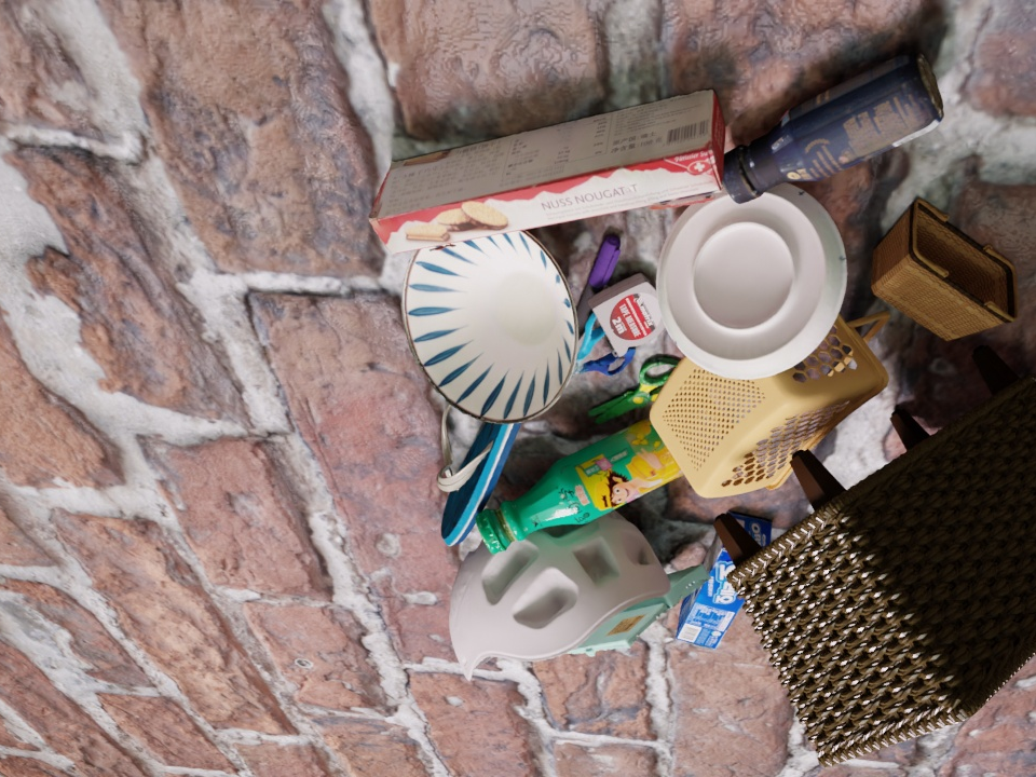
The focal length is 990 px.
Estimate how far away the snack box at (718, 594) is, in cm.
117.6
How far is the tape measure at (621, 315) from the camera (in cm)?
86.8
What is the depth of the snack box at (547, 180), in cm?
74.9
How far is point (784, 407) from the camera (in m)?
0.802
